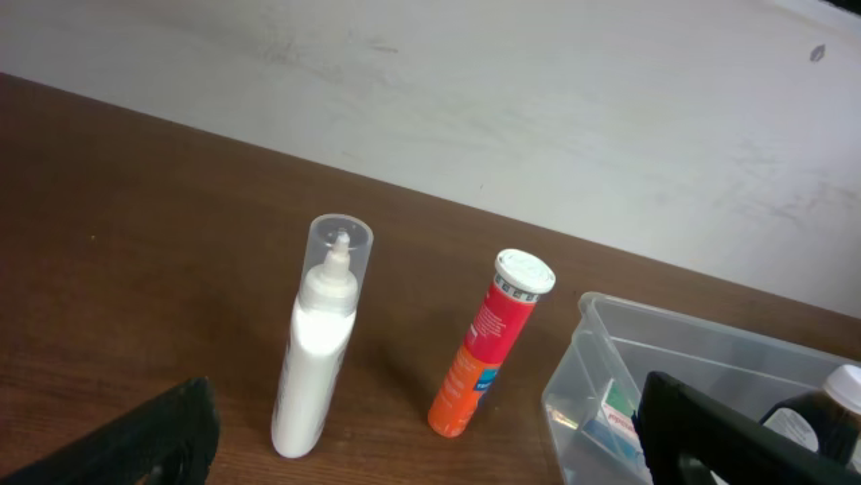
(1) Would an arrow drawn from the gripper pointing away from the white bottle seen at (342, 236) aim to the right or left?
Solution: right
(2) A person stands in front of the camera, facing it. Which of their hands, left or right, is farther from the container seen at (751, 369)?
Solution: right
